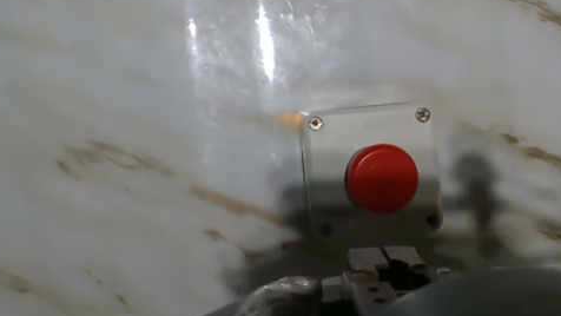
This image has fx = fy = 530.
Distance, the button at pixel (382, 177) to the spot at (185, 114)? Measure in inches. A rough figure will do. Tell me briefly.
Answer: Best guess: 6 inches.
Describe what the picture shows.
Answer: A round red button is mounted on a square, light grey box on a marble-patterned surface, with part of a gripper at the bottom edge.
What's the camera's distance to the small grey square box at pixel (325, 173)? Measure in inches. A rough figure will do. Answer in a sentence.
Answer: The small grey square box at pixel (325, 173) sits about 11 inches away.
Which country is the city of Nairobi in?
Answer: Nairobi is in Kenya.
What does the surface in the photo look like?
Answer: It is a shiny, pale surface with brown marble-like veins.
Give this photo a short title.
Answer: Red button on a grey box
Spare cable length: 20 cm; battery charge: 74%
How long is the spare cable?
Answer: The spare cable is 20 cm long.
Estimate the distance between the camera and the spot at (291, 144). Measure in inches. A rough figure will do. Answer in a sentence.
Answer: I'd estimate 14 inches.
